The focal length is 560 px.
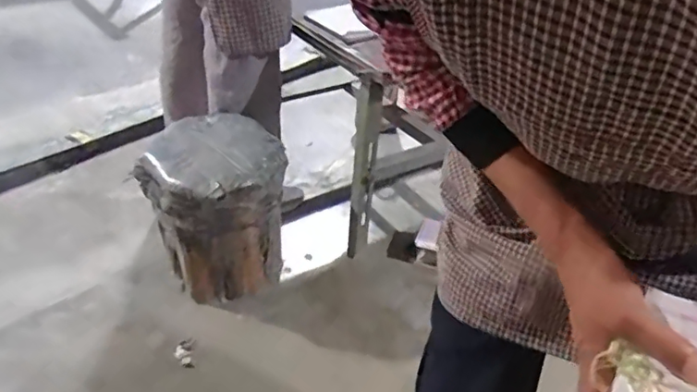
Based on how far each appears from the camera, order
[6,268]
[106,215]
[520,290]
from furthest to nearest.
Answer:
[106,215]
[6,268]
[520,290]

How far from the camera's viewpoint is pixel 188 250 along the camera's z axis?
119.9 centimetres

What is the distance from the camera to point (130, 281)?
1.392 m

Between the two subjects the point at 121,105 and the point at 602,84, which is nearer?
the point at 602,84

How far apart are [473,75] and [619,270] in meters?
0.175

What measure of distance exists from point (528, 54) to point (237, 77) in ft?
3.635

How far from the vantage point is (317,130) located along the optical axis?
1900 mm

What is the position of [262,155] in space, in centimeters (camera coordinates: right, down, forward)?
(-18.4, -8.6, 121.0)

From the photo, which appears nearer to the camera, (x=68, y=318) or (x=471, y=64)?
(x=471, y=64)

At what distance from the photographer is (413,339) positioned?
4.176 feet

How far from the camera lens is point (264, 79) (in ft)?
4.564

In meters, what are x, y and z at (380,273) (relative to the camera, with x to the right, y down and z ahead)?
(0.080, 0.193, 1.410)

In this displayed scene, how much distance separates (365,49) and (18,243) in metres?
1.012

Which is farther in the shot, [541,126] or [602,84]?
[541,126]

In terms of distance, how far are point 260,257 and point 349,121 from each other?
2.725 ft

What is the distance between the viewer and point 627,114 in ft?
0.915

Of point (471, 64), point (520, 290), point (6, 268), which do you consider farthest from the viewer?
point (6, 268)

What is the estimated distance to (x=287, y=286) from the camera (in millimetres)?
1395

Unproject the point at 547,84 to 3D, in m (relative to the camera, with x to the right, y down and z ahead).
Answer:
(0.103, -0.057, 0.291)

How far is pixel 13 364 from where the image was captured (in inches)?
44.27

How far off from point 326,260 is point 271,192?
1.057 feet

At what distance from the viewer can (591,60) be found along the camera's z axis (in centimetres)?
25.9

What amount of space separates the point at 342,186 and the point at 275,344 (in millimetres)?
575
